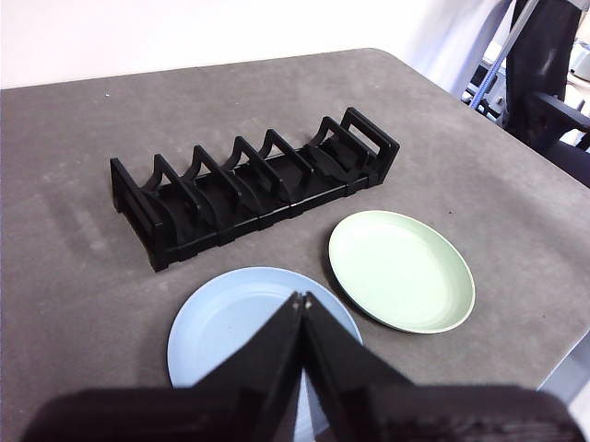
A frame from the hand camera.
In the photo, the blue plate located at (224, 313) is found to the left of the gripper.
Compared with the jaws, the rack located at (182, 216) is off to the left.
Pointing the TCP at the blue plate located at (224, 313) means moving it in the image down.
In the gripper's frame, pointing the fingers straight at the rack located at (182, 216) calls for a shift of 14.7 centimeters left and 10.3 centimeters down.
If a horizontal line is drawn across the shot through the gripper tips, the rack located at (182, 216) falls above it.
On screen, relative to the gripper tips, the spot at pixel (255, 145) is higher.
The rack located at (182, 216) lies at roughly 51.5 centimeters from the camera.
